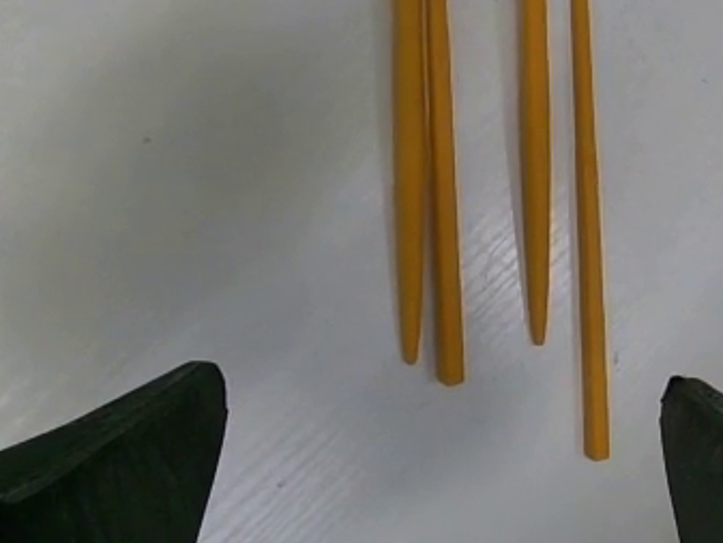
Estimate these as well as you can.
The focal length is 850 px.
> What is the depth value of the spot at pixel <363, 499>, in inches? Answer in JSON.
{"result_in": 9.8}
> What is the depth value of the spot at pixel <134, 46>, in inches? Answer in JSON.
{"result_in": 8.6}
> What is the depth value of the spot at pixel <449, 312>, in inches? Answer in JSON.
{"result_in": 9.8}
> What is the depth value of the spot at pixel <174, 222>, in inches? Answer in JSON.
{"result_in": 8.9}
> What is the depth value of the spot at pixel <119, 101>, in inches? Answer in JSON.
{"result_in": 8.6}
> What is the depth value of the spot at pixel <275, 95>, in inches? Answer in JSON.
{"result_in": 9.1}
